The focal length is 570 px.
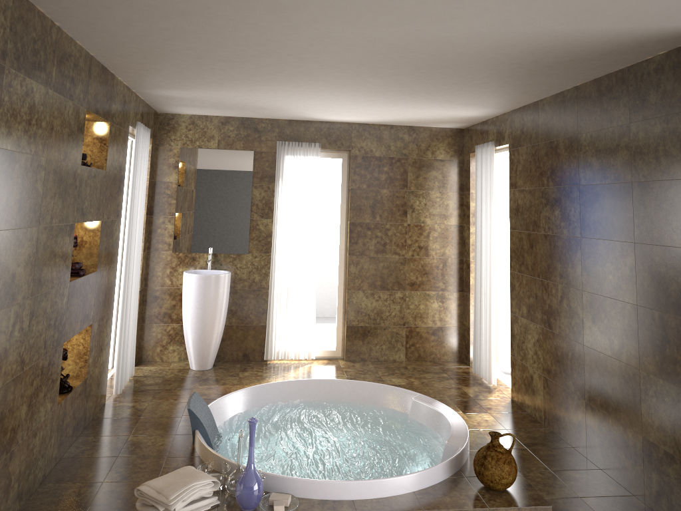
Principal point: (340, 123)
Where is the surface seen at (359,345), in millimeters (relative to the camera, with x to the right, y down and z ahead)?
(198, 2317, 5990)

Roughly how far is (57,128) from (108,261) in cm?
160

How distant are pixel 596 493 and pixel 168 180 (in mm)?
4476

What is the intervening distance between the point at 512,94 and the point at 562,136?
1.65 feet

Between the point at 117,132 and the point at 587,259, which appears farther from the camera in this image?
the point at 117,132

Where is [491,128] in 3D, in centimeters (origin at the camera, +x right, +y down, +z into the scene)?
(149, 5, 568)

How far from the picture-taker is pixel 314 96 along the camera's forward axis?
486cm

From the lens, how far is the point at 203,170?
602cm

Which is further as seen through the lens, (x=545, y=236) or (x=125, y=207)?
(x=125, y=207)

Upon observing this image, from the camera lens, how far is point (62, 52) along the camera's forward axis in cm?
319

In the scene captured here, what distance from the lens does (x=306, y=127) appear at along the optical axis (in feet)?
20.5

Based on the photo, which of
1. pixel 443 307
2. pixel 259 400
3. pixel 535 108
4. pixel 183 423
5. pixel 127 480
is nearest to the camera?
pixel 127 480

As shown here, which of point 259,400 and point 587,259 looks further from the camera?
point 259,400

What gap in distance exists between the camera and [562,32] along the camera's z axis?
2.94 m

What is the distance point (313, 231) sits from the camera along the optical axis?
6.05 meters

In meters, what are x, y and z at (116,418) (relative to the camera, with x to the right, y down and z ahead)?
(-1.64, 2.15, 4.19)

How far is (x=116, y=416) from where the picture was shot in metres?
4.24

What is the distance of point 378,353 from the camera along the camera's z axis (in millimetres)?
6004

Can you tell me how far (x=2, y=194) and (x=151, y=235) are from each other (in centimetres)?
345

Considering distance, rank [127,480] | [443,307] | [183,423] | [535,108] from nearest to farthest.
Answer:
[127,480] < [183,423] < [535,108] < [443,307]

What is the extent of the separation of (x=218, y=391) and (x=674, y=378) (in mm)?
3170

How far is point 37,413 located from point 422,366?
12.5 ft

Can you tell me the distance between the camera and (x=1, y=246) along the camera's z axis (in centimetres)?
257
